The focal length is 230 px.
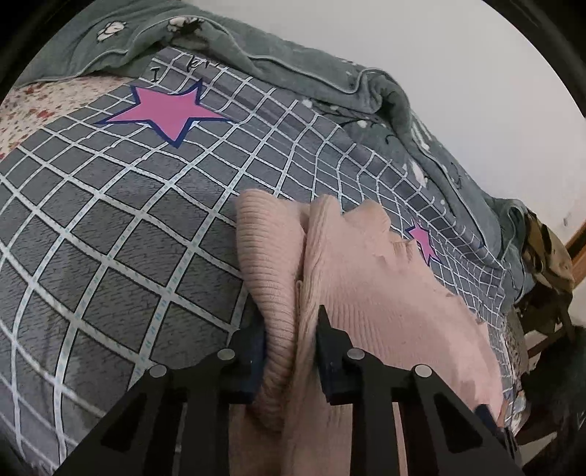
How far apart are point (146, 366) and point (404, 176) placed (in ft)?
1.534

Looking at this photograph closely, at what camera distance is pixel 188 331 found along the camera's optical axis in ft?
0.345

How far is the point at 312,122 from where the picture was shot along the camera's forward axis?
32.4 centimetres

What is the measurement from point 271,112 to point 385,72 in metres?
0.273

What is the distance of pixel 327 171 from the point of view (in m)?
0.334

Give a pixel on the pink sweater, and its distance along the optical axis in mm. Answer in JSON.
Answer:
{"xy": [366, 293], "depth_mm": 164}

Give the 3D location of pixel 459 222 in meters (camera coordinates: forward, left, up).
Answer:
(0.419, -0.401, 0.077)

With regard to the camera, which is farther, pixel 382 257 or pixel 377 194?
pixel 377 194

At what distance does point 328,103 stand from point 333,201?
0.987 feet

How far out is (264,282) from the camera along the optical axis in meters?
0.110

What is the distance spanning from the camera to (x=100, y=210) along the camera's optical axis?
109 mm

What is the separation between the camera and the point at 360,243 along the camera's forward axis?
20.3 centimetres

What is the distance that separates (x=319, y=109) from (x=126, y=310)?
0.408 m

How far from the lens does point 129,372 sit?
0.078 meters

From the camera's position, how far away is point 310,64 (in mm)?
324

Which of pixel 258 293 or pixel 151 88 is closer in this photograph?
pixel 258 293

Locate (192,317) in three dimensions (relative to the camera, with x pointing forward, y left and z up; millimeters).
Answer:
(111, 52, -34)

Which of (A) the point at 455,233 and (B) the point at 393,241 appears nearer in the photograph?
(B) the point at 393,241
